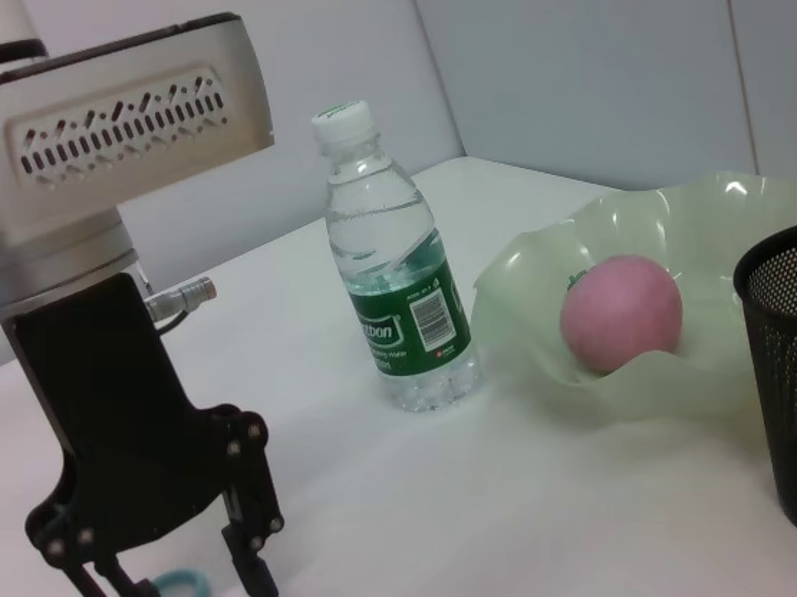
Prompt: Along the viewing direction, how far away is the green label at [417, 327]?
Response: 47.4 centimeters

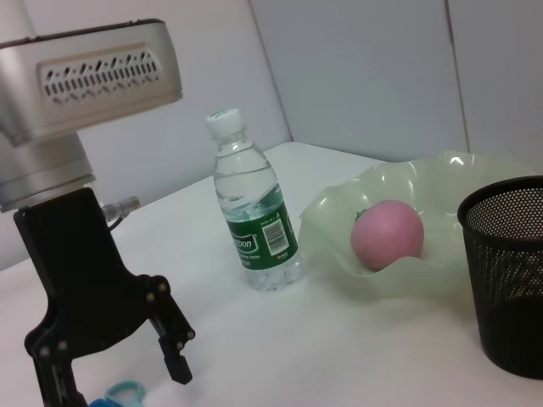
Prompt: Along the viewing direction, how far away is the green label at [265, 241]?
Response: 47.6 centimeters

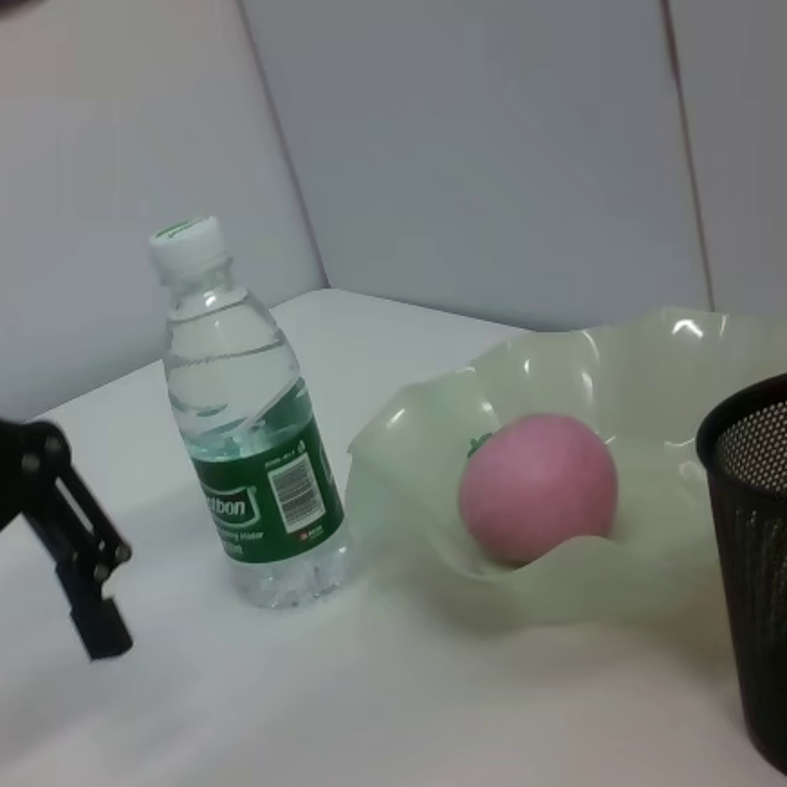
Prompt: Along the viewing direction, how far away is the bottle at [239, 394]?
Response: 46.0 centimeters

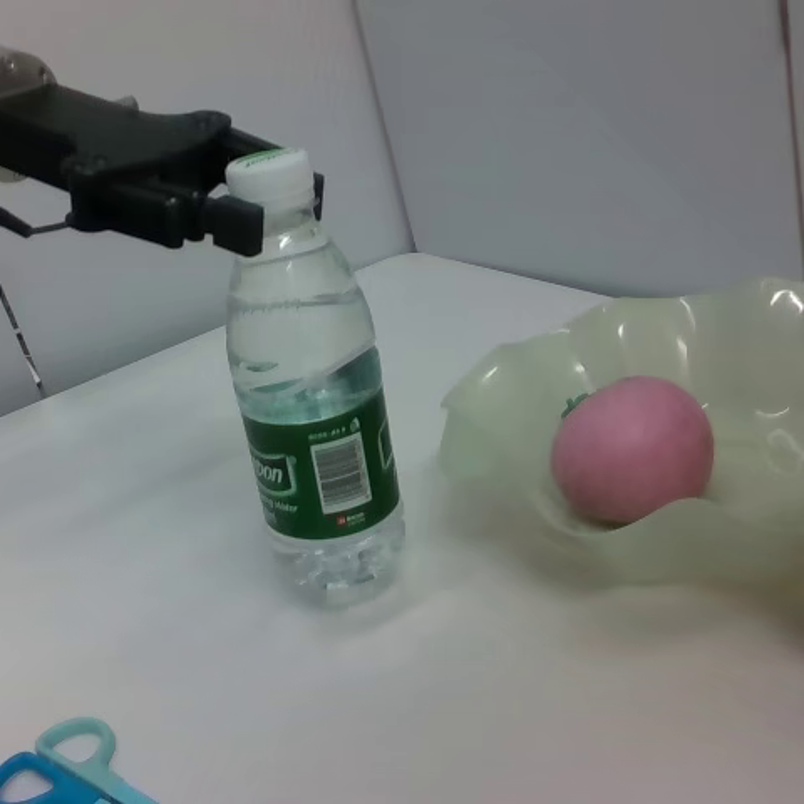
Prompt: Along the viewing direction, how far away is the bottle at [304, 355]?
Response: 39.6 centimeters

